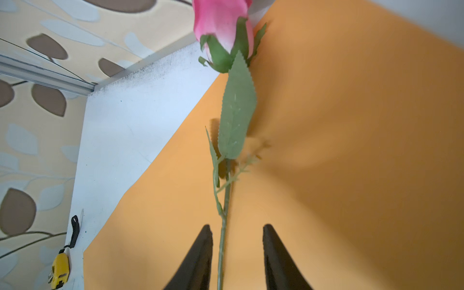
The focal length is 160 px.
What vertical offset, in the gripper frame, lies between the pink rose near (236, 118) and the gripper's approach axis? Tell me briefly.

49 millimeters up in the wrist view.

